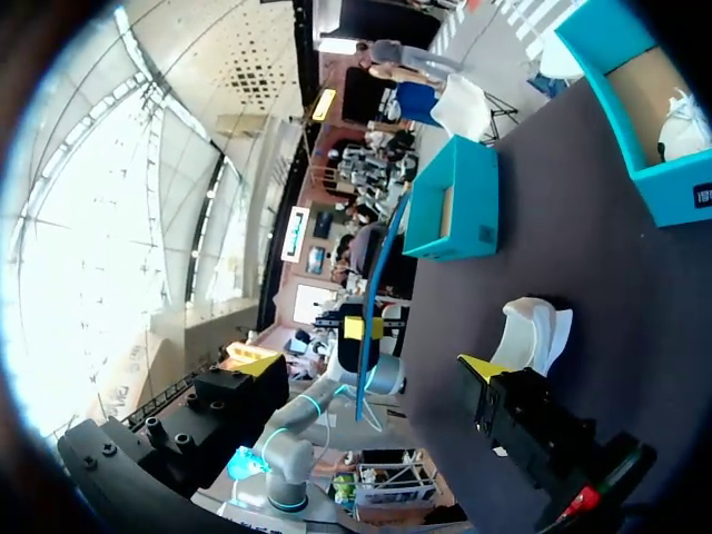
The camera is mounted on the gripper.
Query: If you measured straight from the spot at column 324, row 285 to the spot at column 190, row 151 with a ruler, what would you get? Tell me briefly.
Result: Just about 5.4 m.
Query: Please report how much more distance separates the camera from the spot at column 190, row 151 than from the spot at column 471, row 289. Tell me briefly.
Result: Roughly 3.1 m farther from the camera.
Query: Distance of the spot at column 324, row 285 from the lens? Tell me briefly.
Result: That's 7.0 m.
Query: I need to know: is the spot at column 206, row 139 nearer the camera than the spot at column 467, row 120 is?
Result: no
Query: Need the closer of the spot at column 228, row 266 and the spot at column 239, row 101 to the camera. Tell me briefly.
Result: The closer one is the spot at column 239, row 101.
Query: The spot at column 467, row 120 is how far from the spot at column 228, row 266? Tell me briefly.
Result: About 6.9 m.
